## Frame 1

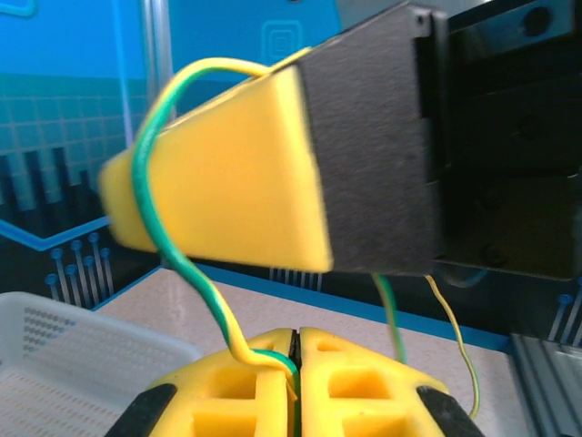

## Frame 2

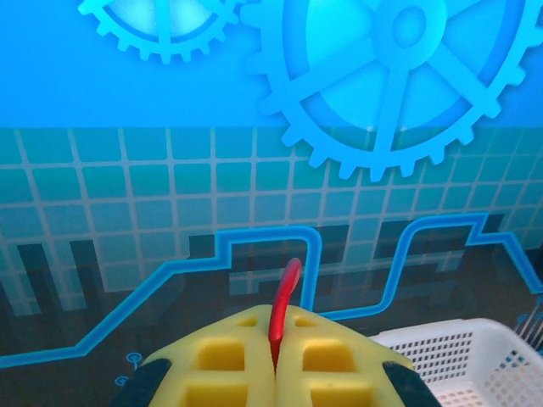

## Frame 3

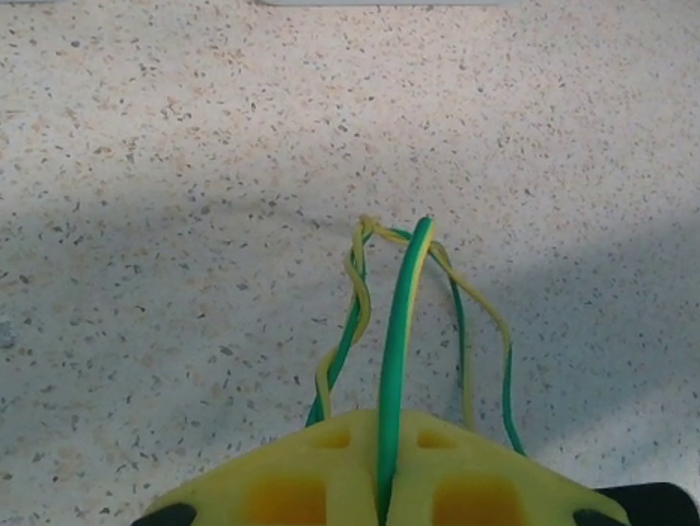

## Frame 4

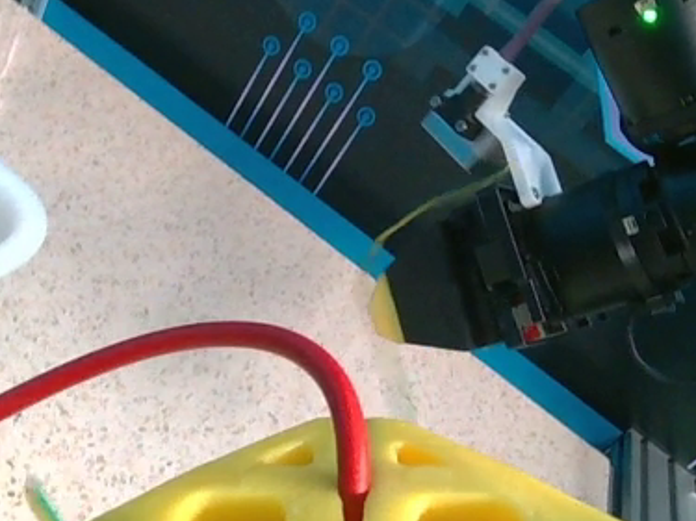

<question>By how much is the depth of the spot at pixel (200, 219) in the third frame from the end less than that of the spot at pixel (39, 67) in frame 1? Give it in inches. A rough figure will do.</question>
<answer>7 inches</answer>
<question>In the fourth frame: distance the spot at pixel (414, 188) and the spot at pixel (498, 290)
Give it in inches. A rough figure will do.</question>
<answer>Around 14 inches</answer>
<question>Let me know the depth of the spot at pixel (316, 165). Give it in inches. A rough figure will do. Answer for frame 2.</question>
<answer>Around 13 inches</answer>
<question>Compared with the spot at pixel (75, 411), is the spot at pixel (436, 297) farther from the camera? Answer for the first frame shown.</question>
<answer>Yes</answer>
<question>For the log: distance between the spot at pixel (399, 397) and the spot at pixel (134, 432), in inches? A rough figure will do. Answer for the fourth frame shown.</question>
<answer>Around 8 inches</answer>
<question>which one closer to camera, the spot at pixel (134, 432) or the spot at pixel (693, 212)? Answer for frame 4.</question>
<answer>The spot at pixel (693, 212)</answer>
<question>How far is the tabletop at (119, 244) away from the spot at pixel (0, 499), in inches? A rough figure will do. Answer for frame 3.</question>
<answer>Around 3 inches</answer>
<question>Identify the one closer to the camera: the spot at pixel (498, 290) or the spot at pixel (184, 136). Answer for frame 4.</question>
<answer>The spot at pixel (498, 290)</answer>
